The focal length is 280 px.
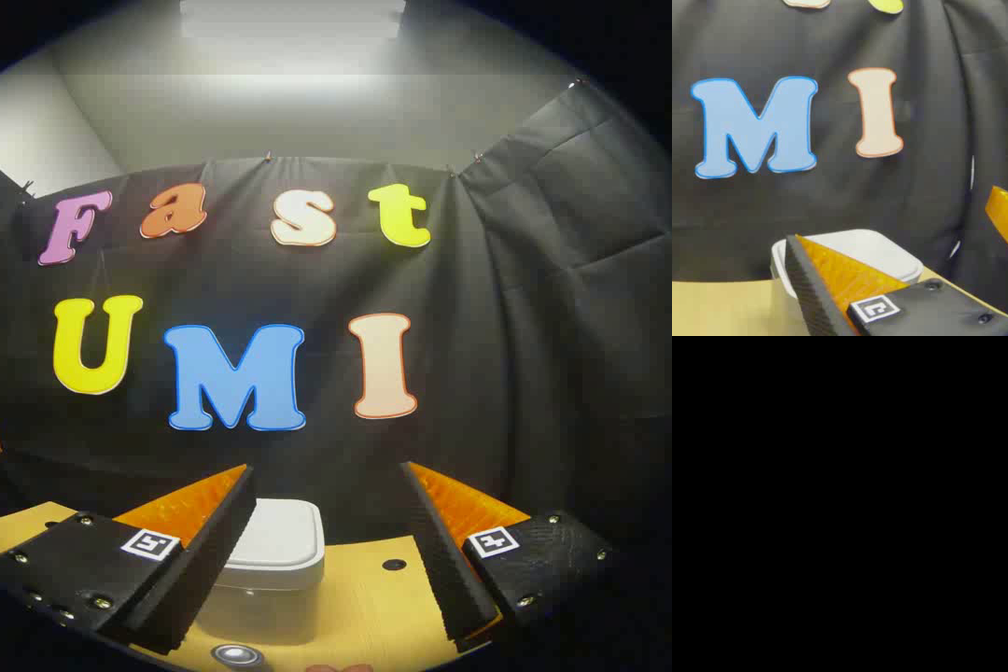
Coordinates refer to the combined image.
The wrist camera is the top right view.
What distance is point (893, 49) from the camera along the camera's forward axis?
97.3cm

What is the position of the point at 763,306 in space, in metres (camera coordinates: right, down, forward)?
(-0.164, 0.455, 0.677)

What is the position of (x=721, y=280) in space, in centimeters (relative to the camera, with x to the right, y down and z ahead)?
(-36.6, 47.5, 84.0)

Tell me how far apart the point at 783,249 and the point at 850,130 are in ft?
1.82

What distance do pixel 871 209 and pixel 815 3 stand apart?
0.87 metres

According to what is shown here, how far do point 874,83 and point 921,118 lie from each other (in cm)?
25.3

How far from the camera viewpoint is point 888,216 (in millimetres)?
1079

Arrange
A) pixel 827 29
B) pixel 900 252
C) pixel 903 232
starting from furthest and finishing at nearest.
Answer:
pixel 903 232 > pixel 827 29 > pixel 900 252

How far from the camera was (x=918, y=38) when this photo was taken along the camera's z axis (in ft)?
3.31

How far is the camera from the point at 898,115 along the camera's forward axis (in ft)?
3.35

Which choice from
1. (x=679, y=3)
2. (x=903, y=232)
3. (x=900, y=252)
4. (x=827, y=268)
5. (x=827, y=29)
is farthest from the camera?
(x=903, y=232)

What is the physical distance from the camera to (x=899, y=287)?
4.23 inches

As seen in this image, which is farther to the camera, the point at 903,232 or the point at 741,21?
the point at 903,232

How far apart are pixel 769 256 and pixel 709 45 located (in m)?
0.83

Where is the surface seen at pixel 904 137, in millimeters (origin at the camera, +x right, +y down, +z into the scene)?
(259, -118, 1046)

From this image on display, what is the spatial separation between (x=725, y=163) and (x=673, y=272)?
0.49 metres

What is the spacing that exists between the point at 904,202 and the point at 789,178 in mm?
504

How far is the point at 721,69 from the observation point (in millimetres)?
717

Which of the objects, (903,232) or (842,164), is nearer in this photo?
(842,164)

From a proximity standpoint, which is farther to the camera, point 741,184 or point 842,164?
point 842,164

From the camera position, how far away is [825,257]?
139mm

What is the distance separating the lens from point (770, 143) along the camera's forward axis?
0.82 metres

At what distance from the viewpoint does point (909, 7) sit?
993 mm
